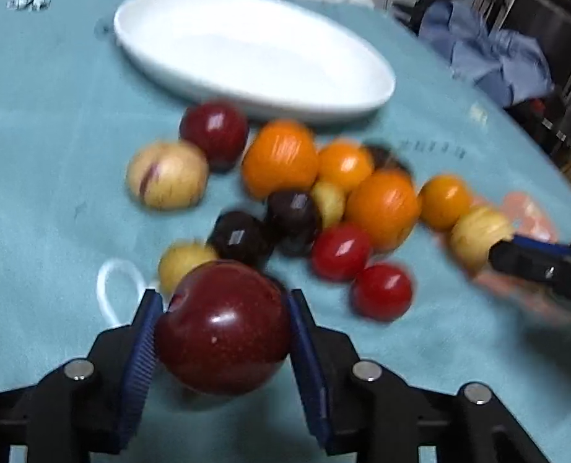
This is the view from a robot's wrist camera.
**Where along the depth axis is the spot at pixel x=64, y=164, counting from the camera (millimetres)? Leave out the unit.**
184

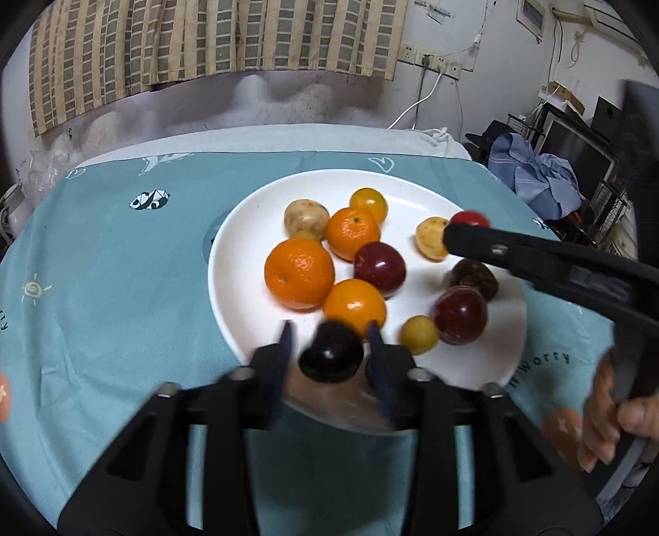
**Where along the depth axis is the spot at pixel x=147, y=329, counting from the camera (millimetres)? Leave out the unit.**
146

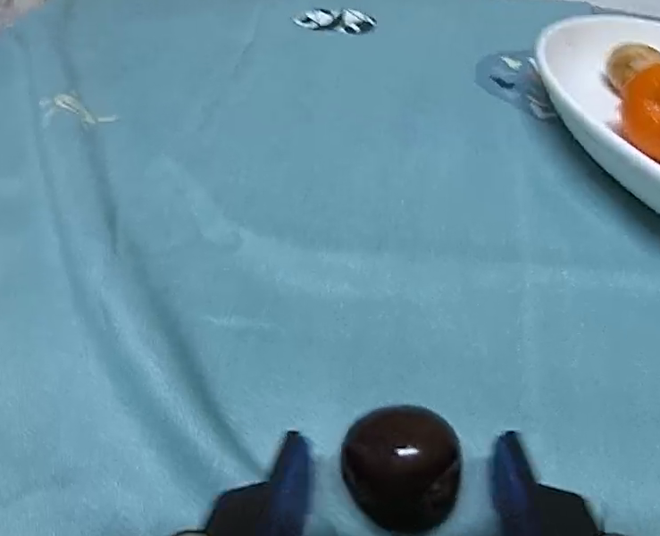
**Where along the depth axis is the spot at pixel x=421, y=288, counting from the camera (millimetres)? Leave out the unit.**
174

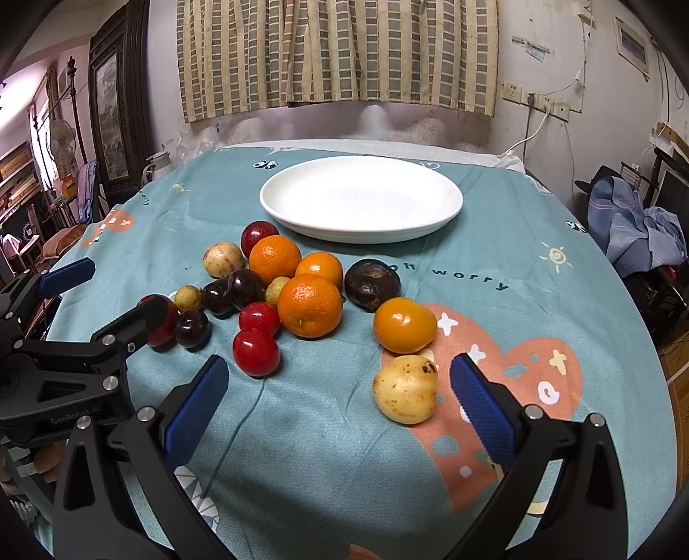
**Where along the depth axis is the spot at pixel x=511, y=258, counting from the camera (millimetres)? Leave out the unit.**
230

